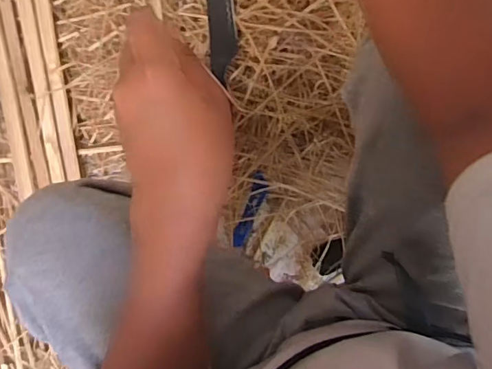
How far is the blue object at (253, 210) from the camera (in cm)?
81.6
